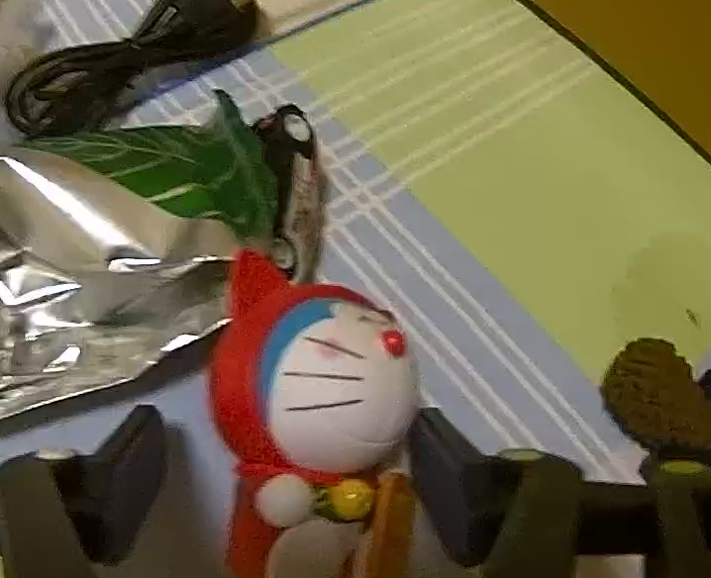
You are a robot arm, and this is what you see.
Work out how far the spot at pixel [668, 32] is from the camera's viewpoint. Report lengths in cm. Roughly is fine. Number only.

22

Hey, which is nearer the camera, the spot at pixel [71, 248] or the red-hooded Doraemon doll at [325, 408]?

red-hooded Doraemon doll at [325, 408]

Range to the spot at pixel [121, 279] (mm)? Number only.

160

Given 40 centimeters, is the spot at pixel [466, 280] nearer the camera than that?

Yep.

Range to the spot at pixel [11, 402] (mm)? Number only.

156

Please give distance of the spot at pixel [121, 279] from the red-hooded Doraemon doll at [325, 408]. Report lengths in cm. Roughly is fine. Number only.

6

